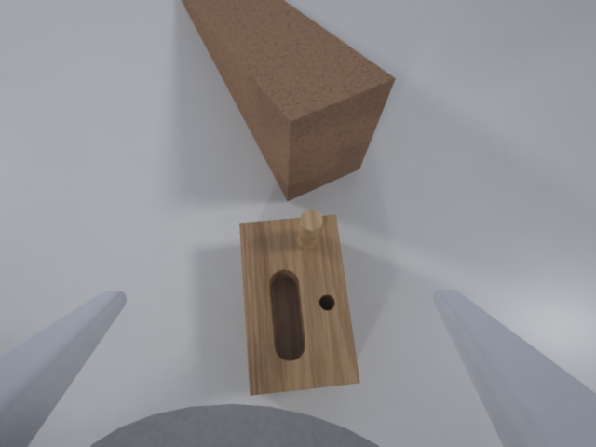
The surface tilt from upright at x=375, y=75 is 65 deg.
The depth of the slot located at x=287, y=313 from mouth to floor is 1.7 cm.
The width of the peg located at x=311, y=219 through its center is 0.9 cm.
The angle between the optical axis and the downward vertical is 19 deg.
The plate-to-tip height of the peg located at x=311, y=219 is 2.8 cm.
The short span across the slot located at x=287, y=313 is 1.4 cm.
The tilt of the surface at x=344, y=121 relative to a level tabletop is 90 deg.
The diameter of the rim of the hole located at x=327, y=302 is 0.7 cm.
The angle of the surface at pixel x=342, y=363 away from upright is 90 deg.
